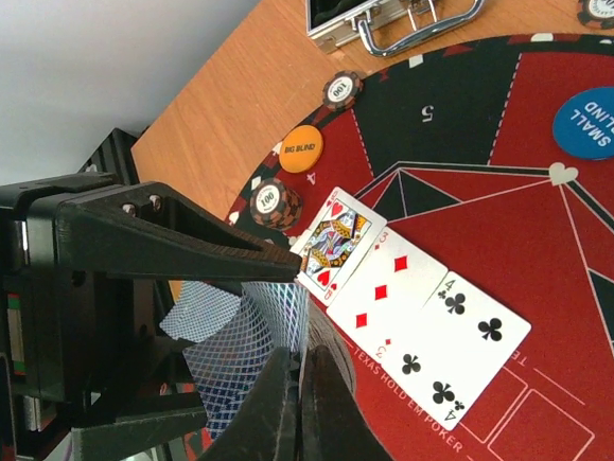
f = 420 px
> Estimate the distance between the camera and pixel [553, 393]. No need to be exact. Say it as you would aloud.
nine inches
> Is pixel [251, 320] nearer to the point the photo was taken from than pixel [106, 24]? True or false?
true
> Let me know the depth of pixel [321, 156]. No need to be exact. Say it as you would aloud.
fifteen inches
> What distance separates pixel [152, 101] from the camera? No need to be exact. Say it as you would aloud.
twenty-four inches
> Along the viewing direction, how far away is pixel [331, 175]? No need to be exact. Say it as you would aloud.
fifteen inches
> At what distance from the camera does pixel [30, 390] appear? No need to be exact. Say it as you would aloud.
six inches
